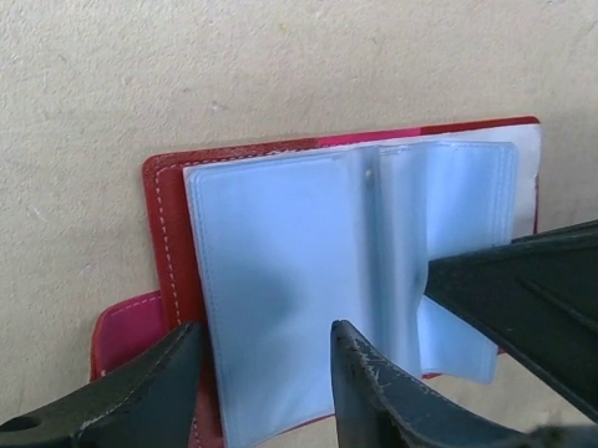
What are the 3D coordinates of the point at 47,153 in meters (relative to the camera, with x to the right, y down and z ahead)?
(-0.070, -0.019, 0.133)

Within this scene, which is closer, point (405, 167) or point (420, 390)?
point (420, 390)

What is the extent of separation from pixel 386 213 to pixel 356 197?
0.01m

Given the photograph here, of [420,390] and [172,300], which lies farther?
[172,300]

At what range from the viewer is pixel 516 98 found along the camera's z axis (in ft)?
0.68

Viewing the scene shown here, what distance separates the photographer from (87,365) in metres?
0.14

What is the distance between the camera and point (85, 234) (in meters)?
0.14

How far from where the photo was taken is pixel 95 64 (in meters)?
0.14

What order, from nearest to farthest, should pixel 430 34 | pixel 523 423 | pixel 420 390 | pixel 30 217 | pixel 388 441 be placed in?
pixel 388 441, pixel 420 390, pixel 30 217, pixel 430 34, pixel 523 423

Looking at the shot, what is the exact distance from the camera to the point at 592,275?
150 millimetres

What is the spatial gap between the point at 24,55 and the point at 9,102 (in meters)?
0.01

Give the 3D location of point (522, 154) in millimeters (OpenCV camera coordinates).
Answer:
(91, -28, 199)

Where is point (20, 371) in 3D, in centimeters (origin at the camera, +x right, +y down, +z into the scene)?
(-8.1, 4.3, 13.7)

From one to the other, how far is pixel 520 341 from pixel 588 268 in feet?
0.11

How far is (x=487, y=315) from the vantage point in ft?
0.55

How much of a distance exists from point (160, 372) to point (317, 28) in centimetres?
12.1

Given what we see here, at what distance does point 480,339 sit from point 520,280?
0.03 m

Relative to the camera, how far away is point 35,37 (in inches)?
5.08

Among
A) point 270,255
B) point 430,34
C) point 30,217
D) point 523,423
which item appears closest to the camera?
point 30,217

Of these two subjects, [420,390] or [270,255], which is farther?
[270,255]

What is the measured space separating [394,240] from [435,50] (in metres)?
0.07

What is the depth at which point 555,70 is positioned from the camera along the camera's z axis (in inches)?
8.40

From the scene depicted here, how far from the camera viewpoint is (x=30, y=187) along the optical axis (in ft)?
0.43
